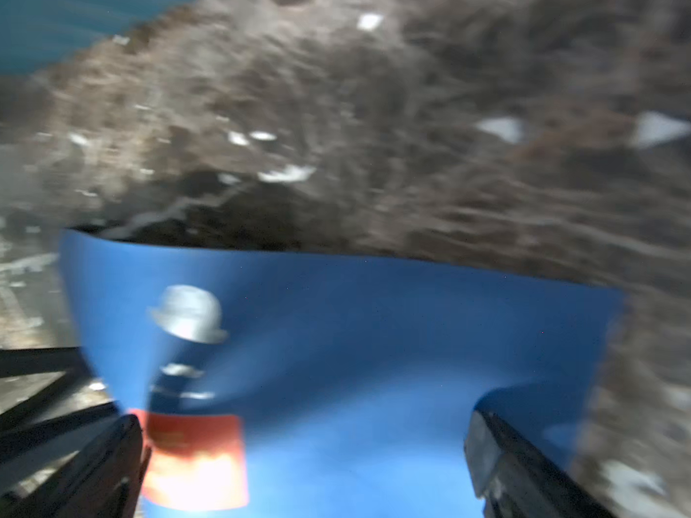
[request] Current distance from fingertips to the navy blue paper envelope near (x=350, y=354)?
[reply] 23 millimeters.
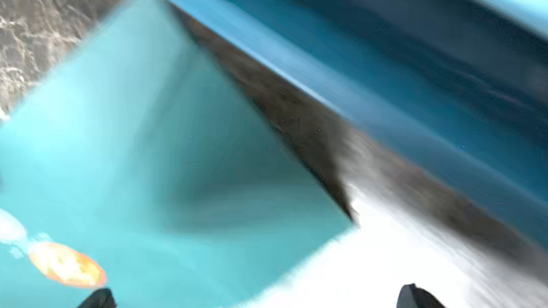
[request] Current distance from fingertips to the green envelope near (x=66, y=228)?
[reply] 73 millimeters.
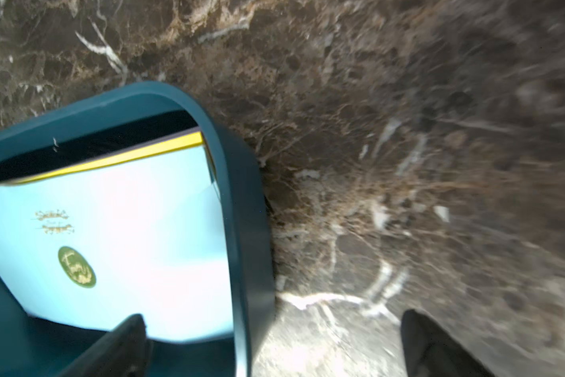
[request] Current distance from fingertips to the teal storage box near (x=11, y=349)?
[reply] 224 millimeters.
